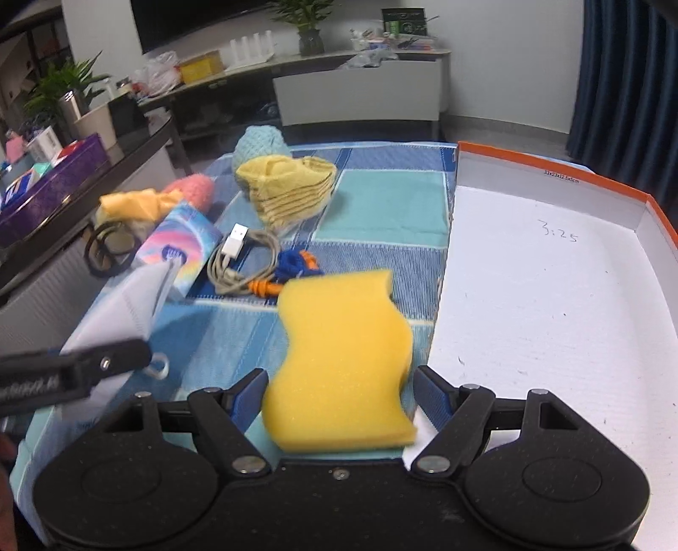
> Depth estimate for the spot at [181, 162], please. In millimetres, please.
Around 702 millimetres.
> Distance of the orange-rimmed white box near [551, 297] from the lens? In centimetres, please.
That's 19.1 centimetres.
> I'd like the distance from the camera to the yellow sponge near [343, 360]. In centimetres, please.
Depth: 14.1 centimetres.
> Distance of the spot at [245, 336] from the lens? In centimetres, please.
Estimated at 21.3 centimetres.
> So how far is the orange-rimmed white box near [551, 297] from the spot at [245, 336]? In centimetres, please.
Straight line: 21.9 centimetres.
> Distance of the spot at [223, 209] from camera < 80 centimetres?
Yes.
